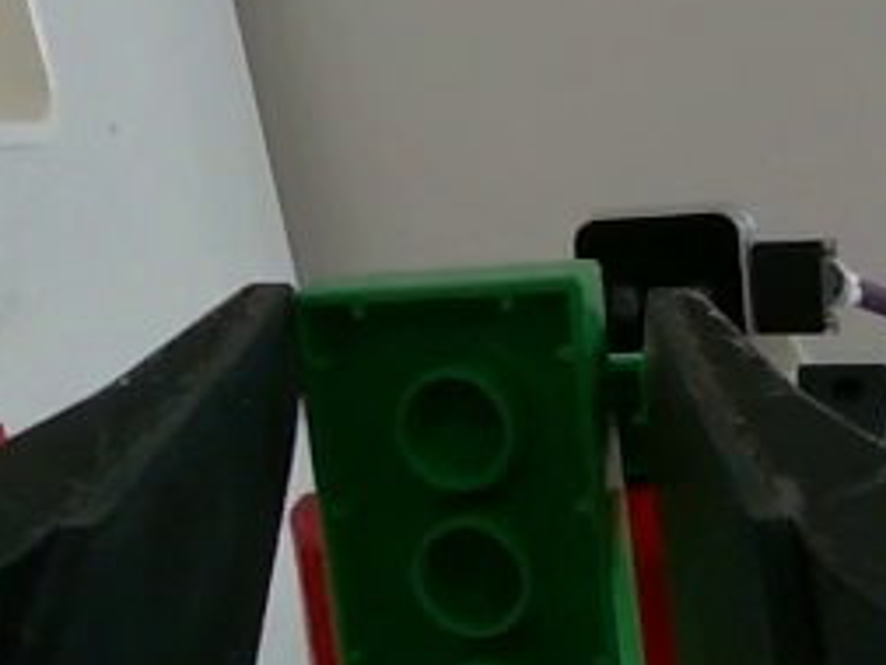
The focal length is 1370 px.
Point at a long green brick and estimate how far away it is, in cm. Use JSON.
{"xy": [478, 565], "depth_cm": 14.0}
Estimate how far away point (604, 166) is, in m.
0.777
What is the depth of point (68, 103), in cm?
55.7
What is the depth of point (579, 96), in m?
0.780
